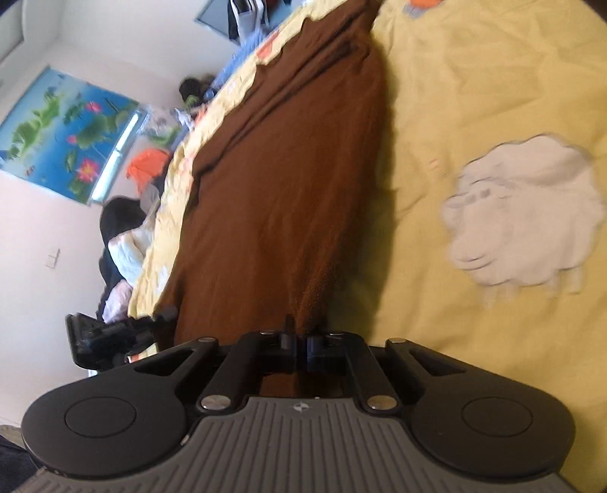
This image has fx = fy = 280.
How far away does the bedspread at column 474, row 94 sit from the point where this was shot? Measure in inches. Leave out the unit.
3.8
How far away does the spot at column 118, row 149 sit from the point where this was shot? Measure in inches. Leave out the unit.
82.2
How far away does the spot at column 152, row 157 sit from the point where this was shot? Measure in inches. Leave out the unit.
60.3
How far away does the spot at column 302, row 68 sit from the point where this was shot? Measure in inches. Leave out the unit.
10.4
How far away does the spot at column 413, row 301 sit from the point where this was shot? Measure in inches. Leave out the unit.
3.9
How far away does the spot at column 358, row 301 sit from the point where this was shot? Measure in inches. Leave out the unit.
4.8
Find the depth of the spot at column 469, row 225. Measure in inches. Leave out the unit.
3.5
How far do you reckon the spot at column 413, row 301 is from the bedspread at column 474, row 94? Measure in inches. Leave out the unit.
3.9
